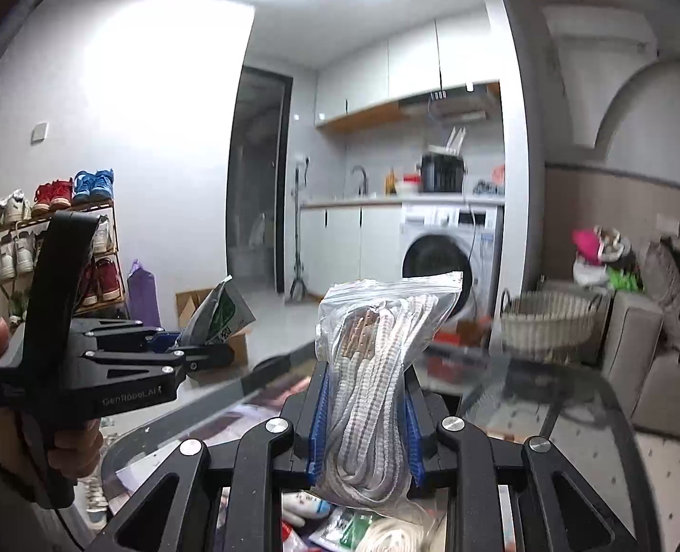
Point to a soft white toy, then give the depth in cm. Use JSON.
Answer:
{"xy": [307, 501], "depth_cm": 20.0}

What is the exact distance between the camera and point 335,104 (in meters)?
2.28

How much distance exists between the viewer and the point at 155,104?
45.52 inches

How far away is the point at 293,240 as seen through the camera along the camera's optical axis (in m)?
2.57

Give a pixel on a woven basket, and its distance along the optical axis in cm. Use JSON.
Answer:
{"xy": [548, 322], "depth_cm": 88.9}

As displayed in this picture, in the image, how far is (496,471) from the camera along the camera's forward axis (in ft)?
0.19

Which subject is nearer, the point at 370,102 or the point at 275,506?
the point at 275,506

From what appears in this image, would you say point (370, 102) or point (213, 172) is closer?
point (213, 172)

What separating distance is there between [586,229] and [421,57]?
1.58m

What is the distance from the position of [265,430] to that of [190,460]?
25 mm

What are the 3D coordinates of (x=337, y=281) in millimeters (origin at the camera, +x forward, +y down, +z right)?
(2299, 43, -16)

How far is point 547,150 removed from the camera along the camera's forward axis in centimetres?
136.4

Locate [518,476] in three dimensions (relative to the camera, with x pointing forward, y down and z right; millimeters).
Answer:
(55, 56, 50)

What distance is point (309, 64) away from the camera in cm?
231.0

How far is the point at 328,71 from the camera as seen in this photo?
2308 millimetres

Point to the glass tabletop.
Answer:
(562,397)

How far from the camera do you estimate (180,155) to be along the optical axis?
1.32 meters

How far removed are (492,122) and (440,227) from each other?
102.7 centimetres

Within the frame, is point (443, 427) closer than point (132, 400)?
Yes

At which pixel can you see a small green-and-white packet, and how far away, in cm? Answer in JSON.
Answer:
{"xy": [345, 530], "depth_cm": 19.0}

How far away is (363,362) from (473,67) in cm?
197.2
